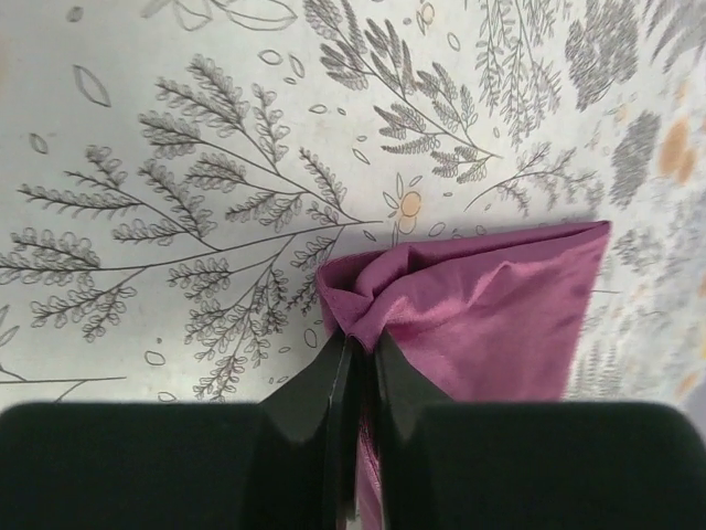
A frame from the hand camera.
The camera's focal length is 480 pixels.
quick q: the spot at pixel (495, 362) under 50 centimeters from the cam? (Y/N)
Y
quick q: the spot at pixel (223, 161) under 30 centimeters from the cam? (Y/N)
Y
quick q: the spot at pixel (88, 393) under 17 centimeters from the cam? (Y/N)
Y
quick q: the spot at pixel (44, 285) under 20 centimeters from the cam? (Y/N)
Y
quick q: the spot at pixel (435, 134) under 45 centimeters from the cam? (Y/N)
Y
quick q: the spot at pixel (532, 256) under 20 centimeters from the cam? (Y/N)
N
